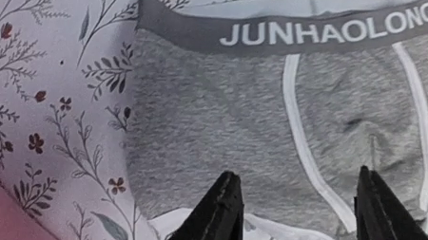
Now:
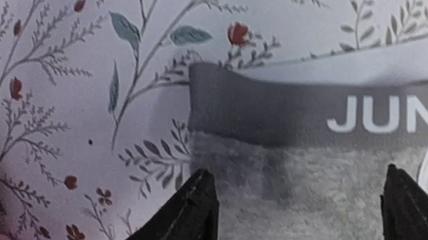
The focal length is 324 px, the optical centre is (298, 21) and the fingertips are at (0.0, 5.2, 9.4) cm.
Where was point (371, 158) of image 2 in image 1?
[247, 62]
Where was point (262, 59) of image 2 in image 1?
[183, 4]
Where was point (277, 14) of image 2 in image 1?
out of view
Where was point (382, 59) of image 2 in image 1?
[257, 5]
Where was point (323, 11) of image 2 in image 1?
out of view
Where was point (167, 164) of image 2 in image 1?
[116, 73]
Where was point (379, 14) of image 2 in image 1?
out of view
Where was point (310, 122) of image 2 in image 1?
[209, 39]
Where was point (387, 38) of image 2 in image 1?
out of view
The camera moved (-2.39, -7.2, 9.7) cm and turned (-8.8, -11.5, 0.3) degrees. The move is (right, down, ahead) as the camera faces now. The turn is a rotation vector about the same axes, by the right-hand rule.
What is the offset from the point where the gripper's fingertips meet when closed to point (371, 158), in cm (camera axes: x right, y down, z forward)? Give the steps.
In image 1: (247, 62)
Lens distortion: too large to triangulate
Estimated depth ≈ 15.1 cm
Right of the camera ≈ 3.7 cm
Down from the camera ≈ 7.0 cm
Offset = (right, down, depth) − fingertips = (3.7, 7.0, 15.1) − (0.0, 5.2, 9.4) = (3.7, 1.8, 5.7) cm
Would the fingertips close on that exact spot? no
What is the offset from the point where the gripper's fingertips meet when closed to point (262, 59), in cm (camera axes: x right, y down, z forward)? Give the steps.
In image 1: (183, 4)
Lens distortion: small
Corrected for the turn = (183, 4) rotated by (8.8, 11.5, -0.3) degrees = (251, -44)
Shift in y = -44 − 59 = -103 px
Pixels from centre = -44 − 21 = -65 px
Depth = (focal length × move down − pixels from centre × move ahead) ÷ shift = (324 × (-7.2) − (-65) × 9.7) ÷ (-103) = (-2332.8 − (-630.5)) ÷ (-103) = -1702.3 ÷ (-103) = 16.5 cm
Right of the camera = (x − centre x) × depth ÷ focal length = (262 − 298) × 16.5 ÷ 324 = -1.8 cm
Down from the camera = (y − centre y) × depth ÷ focal length = (59 − 21) × 16.5 ÷ 324 = 1.9 cm
Offset = (right, down, depth) − fingertips = (-1.8, 1.9, 16.5) − (0.0, 5.2, 9.4) = (-1.8, -3.3, 7.1) cm
Would the fingertips close on that exact spot? no
